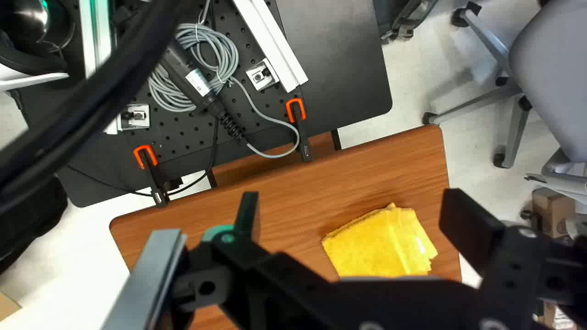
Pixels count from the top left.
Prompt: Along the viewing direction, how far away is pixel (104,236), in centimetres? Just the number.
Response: 137.8

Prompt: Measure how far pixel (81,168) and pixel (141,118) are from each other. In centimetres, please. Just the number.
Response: 14.2

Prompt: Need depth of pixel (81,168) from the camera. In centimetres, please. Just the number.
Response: 58.3

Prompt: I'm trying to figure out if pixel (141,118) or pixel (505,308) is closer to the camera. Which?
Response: pixel (505,308)

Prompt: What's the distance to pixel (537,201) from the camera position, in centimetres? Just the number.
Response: 123.0

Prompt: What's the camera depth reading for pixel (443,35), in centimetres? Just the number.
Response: 116.8

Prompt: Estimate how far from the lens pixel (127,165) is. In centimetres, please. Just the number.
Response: 58.6

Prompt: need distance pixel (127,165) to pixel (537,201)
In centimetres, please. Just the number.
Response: 134.8

